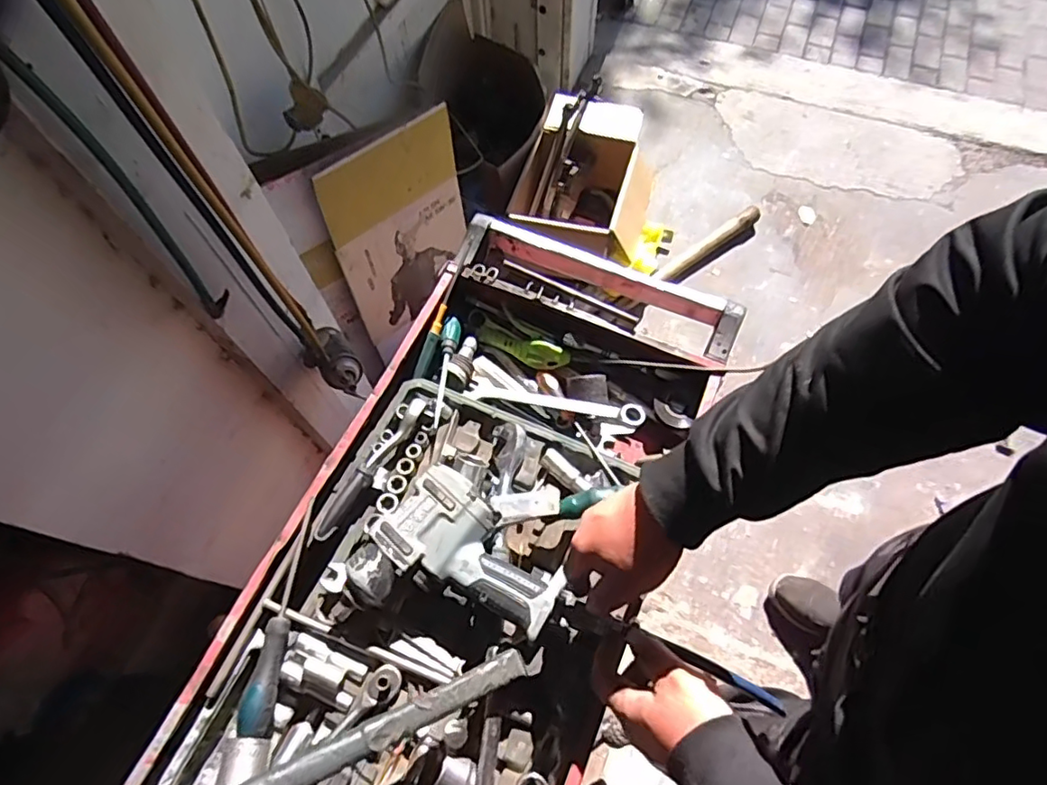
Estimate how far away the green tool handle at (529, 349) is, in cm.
78.8
